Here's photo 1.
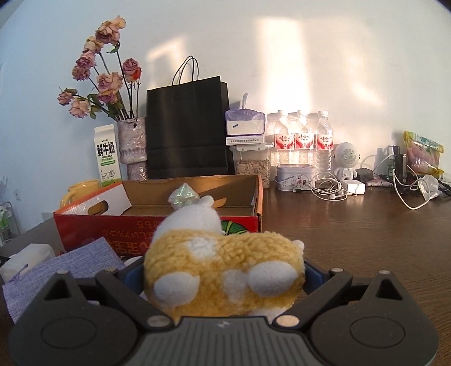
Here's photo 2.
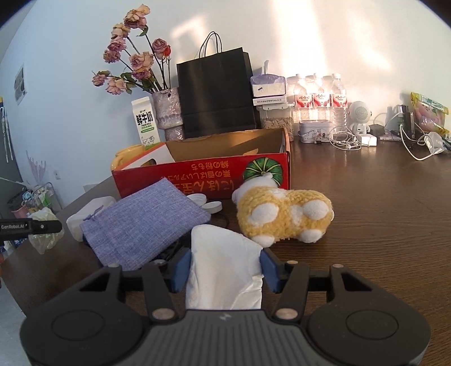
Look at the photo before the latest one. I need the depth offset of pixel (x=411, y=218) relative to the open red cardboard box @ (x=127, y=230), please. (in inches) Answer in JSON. {"result_in": 3.1}
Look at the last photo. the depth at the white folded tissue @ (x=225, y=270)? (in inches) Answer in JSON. {"result_in": 4.9}
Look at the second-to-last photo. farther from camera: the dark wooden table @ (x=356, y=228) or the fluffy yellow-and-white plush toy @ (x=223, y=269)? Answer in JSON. {"result": "dark wooden table"}
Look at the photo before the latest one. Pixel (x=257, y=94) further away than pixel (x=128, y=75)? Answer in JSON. {"result": true}
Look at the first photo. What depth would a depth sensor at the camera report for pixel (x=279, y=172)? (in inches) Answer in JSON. {"result_in": 22.9}
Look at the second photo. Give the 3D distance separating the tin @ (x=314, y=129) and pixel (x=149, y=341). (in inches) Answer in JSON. {"result_in": 25.5}
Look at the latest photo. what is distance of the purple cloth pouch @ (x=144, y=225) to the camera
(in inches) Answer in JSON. {"result_in": 8.8}
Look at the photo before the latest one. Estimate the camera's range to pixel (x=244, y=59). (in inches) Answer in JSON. {"result_in": 25.5}
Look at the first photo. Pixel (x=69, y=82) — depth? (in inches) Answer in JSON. {"result_in": 31.5}
